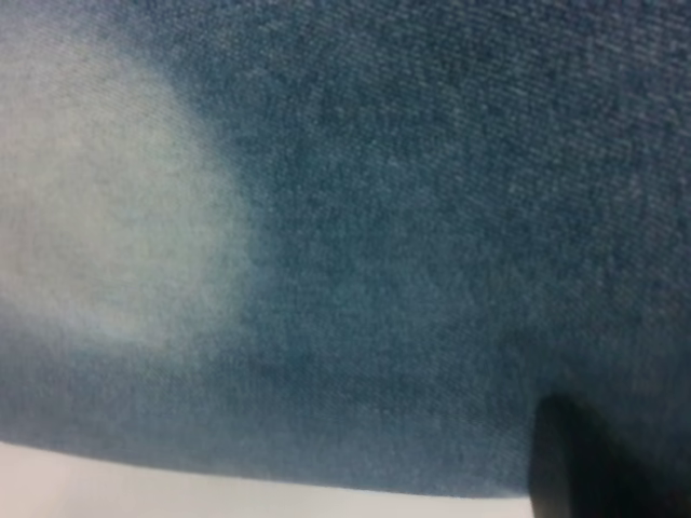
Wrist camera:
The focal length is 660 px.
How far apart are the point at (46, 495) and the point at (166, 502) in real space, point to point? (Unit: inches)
around 2.8 in
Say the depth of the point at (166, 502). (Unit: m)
around 0.213 m
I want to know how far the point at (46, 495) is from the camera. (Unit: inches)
around 10.0 in
